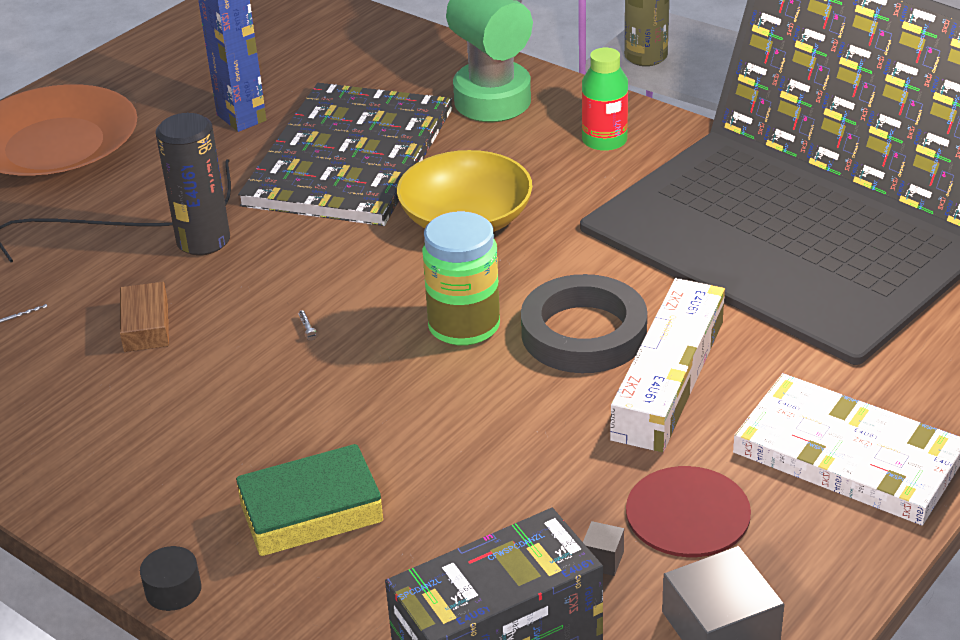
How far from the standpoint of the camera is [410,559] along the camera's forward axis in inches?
51.15

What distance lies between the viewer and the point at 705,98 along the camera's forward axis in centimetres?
234.9

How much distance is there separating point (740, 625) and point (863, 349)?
1.196 feet

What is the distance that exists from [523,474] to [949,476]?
340mm

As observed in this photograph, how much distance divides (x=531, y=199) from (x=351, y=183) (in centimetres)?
18.3

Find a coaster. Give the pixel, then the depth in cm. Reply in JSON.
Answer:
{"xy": [688, 511], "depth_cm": 132.2}

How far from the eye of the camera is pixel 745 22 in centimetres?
170.0

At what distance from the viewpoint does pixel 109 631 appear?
212.0 cm

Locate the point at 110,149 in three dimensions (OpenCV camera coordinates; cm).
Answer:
(-38.7, -17.9, 175.5)

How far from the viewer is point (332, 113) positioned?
1.801 metres

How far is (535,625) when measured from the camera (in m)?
1.176

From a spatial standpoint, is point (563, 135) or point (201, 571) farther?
point (563, 135)

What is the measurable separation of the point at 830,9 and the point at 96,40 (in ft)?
6.761

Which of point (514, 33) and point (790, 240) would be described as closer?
point (790, 240)

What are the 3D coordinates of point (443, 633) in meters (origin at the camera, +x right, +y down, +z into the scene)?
(-0.025, 0.212, 1.135)

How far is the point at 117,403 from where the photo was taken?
4.791 feet

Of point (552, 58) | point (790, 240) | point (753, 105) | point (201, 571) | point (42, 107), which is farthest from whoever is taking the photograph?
point (552, 58)

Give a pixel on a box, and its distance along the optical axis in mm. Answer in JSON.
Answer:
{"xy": [667, 365], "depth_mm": 1407}

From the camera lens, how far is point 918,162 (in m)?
1.598
